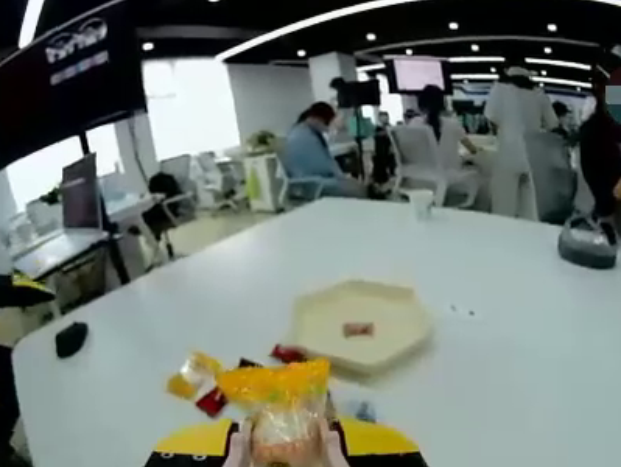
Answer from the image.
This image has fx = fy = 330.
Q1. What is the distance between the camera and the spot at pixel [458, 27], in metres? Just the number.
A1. 4.142

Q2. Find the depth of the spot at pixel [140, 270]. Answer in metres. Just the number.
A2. 2.545

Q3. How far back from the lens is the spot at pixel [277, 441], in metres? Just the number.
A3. 0.095

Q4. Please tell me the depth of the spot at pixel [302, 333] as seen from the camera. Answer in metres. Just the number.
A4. 0.461

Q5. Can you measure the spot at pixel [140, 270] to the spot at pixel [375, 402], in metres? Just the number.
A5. 2.687

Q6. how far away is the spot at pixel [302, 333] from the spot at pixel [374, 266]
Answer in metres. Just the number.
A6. 0.269

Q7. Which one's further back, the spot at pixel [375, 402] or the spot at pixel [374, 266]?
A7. spot at pixel [374, 266]

